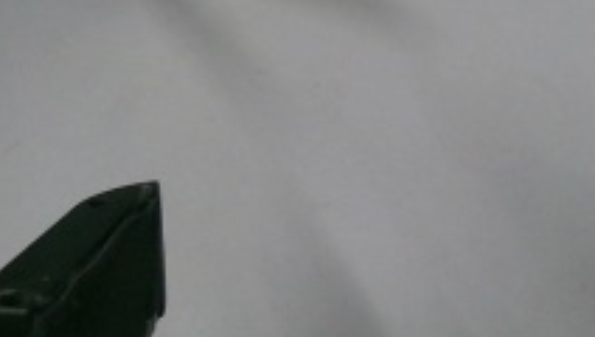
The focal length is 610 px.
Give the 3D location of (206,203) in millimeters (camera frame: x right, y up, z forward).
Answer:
(-27, -10, 183)

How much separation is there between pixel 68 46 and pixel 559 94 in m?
0.183

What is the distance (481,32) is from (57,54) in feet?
0.527

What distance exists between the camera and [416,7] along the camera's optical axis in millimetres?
215

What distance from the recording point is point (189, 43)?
230 mm

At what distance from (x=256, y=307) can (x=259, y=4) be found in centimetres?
12.5

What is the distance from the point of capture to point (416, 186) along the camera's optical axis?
0.557ft

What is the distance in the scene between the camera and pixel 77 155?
0.680 feet

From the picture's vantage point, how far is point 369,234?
164 mm

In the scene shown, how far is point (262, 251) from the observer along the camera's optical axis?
0.554ft

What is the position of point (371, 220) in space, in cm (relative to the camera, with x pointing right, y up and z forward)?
(2.1, -1.4, 16.7)

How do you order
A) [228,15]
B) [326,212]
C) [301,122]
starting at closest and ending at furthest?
1. [326,212]
2. [301,122]
3. [228,15]

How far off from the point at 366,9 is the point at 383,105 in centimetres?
4.8

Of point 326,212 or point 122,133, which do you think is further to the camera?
point 122,133

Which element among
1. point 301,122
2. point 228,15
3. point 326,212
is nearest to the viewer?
point 326,212

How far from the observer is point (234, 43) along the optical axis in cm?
22.5

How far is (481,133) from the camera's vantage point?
176 mm

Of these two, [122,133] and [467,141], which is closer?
[467,141]

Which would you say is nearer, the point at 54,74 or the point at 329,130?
the point at 329,130

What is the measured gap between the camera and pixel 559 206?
0.156m

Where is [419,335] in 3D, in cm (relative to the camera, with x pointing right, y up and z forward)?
(2.9, -4.0, 14.4)

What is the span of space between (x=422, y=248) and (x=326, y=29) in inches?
3.74

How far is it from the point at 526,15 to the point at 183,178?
125 mm
